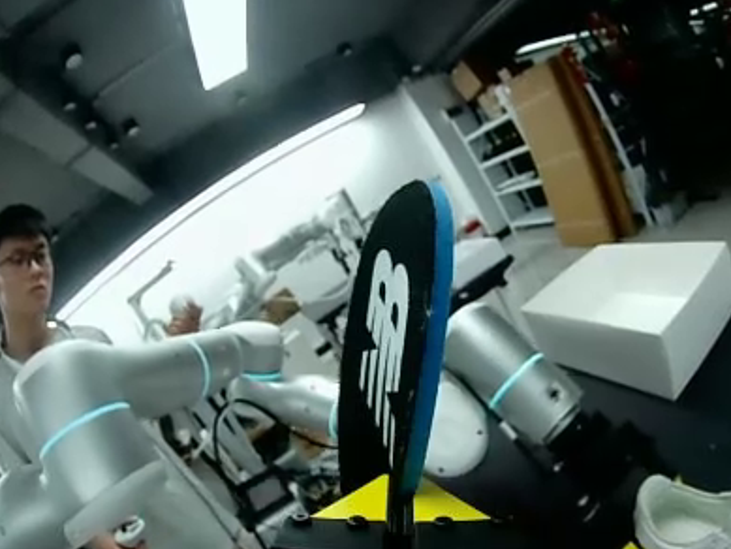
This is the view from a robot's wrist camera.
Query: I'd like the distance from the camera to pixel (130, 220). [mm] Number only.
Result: 4454
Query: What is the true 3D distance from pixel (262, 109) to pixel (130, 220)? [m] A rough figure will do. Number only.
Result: 2.15
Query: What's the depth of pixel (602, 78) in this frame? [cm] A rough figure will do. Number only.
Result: 267
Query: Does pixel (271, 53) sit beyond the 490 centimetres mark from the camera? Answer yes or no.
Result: no
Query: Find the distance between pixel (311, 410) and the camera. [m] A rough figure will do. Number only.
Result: 0.61
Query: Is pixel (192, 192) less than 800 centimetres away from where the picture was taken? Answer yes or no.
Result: yes
